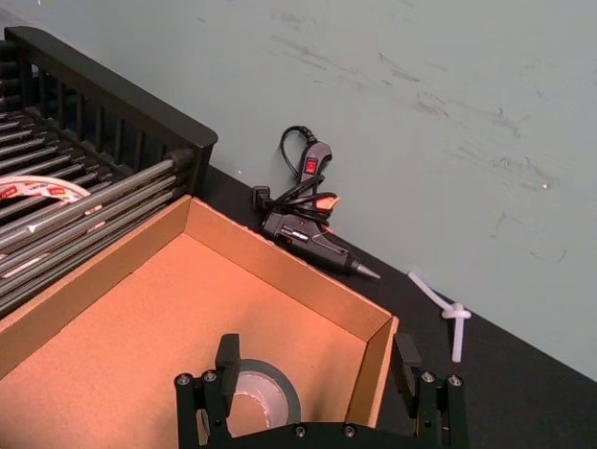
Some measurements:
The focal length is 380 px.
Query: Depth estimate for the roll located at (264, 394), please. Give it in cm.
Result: 23.5 cm
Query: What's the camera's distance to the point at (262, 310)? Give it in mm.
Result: 305 mm
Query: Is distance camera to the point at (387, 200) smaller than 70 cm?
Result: yep
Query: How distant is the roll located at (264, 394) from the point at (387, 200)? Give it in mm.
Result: 221 mm
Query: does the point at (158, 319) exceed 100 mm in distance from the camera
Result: yep
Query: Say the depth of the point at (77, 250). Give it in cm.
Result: 23.5 cm
